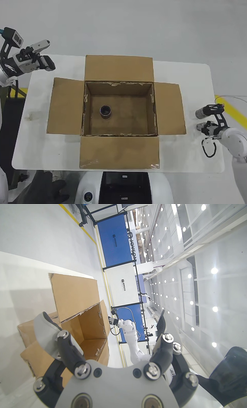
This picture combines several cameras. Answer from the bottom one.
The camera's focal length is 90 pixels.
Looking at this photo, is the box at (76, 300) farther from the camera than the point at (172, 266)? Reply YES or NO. NO.
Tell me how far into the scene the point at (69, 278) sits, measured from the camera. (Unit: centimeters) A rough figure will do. Roughly 26 cm.
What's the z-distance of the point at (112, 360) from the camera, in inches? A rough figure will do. Roughly 114 in.
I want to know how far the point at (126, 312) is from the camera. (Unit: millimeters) Roughly 3417 mm.
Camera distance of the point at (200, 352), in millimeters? Roughly 4448 mm.
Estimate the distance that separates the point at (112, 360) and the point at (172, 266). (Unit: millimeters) Roughly 6290 mm.
